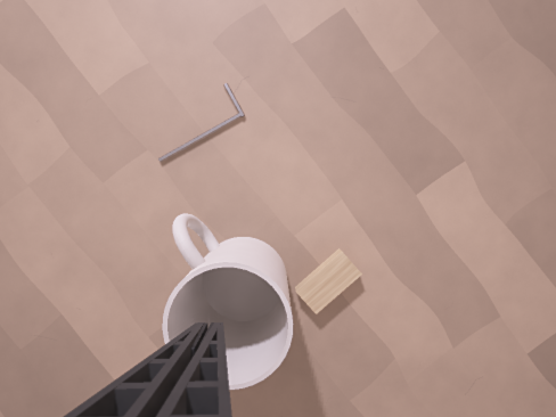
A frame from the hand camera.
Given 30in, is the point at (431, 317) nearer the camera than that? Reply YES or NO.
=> YES
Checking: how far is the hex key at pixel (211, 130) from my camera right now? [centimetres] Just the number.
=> 29.0
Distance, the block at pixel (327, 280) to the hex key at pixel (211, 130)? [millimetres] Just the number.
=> 167
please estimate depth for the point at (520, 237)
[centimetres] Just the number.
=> 30.3
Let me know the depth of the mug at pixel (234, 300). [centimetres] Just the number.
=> 30.1
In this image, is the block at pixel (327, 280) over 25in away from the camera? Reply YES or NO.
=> NO
